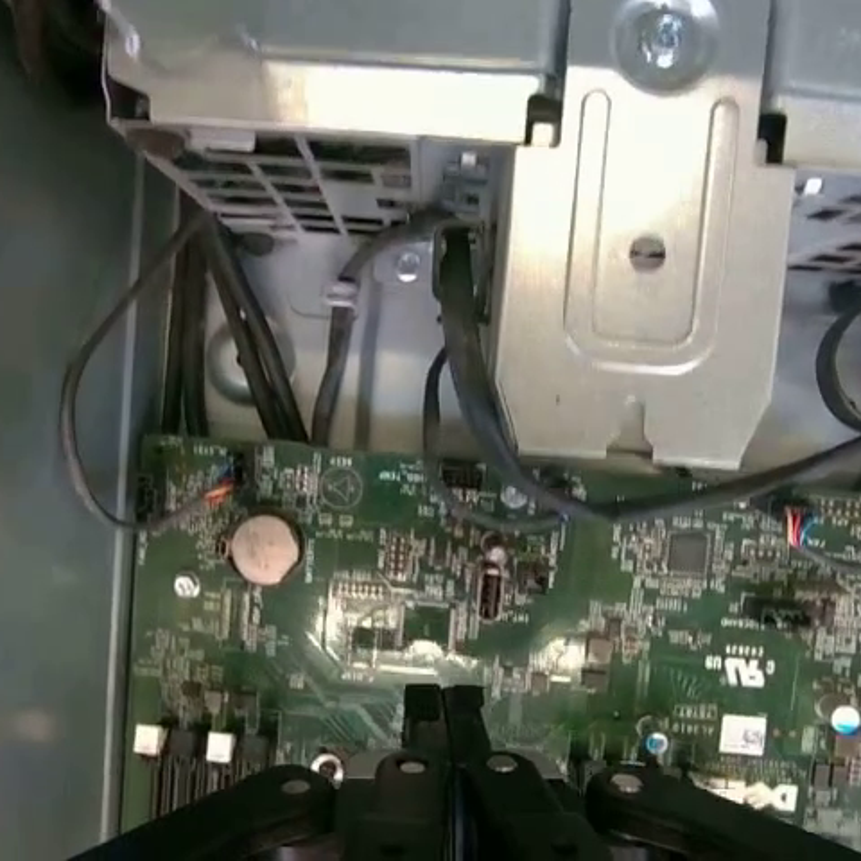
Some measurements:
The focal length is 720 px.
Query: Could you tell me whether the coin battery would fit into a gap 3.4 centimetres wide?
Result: yes
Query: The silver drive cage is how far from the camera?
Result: about 12.2 centimetres
